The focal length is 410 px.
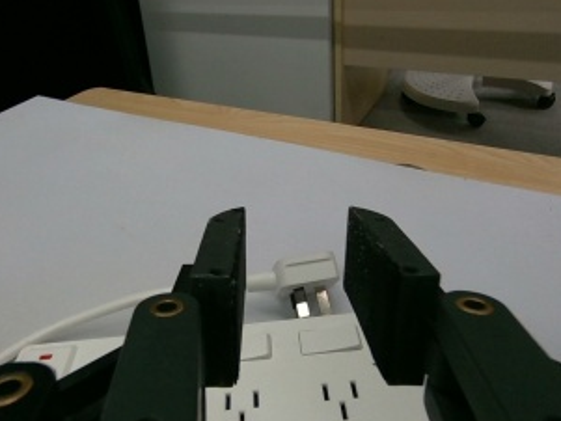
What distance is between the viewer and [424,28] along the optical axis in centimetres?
130.5

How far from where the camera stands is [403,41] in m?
1.353

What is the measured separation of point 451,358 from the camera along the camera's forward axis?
0.207 ft

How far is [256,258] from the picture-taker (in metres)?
0.286

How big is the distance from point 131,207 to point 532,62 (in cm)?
132.2

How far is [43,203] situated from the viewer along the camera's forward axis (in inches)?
14.28

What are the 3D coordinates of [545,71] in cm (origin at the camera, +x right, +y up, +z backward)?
(78.2, 41.1, -123.1)

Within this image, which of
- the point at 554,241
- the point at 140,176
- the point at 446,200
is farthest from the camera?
the point at 140,176

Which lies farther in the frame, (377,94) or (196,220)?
(377,94)

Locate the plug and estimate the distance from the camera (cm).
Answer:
(306, 274), 22.8 cm

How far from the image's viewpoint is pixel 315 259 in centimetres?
23.2

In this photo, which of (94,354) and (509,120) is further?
(509,120)

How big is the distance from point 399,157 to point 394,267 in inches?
14.07

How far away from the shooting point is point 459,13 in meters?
1.242

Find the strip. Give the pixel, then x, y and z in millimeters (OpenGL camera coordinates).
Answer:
(297, 382), at (8, -79, -184)

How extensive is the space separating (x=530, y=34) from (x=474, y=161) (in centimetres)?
106.5

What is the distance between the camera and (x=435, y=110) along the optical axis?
70.93 inches

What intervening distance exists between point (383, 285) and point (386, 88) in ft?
6.792

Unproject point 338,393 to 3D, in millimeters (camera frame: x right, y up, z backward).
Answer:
(25, -81, -179)
